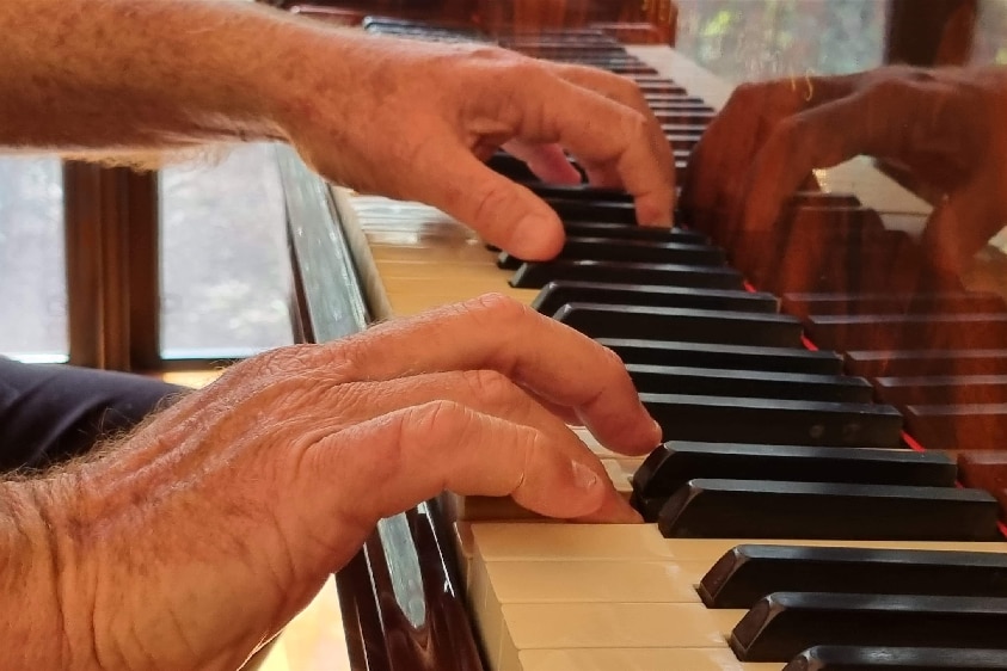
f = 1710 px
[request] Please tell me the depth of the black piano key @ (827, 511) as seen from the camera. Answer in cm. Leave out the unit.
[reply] 47
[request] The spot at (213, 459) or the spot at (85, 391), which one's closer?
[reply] spot at (213, 459)
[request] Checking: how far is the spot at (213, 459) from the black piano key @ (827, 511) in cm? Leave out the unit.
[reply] 17
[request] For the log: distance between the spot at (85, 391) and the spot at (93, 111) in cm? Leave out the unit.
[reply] 11
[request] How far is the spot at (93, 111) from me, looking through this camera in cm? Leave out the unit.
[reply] 68
